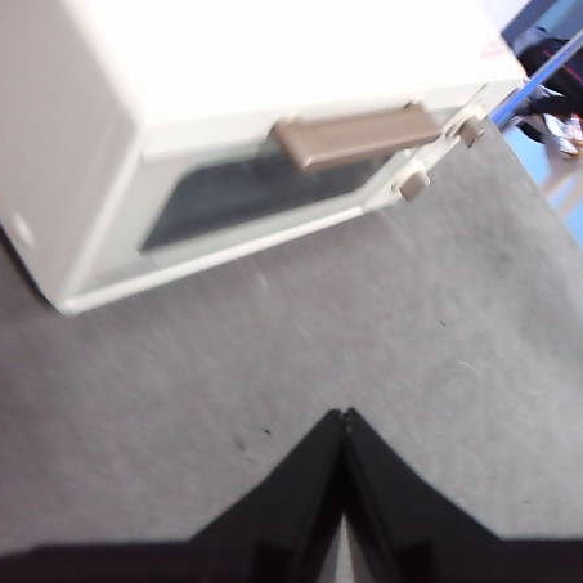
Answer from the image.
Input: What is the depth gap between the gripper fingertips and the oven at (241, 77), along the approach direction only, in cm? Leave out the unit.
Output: 19.4
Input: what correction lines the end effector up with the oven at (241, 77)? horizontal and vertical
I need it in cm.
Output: left: 4.9, up: 7.7
